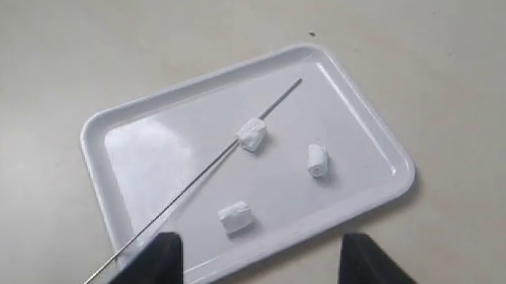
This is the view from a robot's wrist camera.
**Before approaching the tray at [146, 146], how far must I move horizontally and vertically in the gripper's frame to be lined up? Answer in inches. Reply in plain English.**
The sideways and vertical offset from the gripper's axis to the tray at [146, 146] is 4.2 inches left and 4.0 inches down.

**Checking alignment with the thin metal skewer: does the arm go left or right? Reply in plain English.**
The lateral correction needed for the thin metal skewer is to the left.

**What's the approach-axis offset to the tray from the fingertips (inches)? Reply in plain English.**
The tray lies ahead of the gripper tips, along the gripper axis, by 13.4 inches.

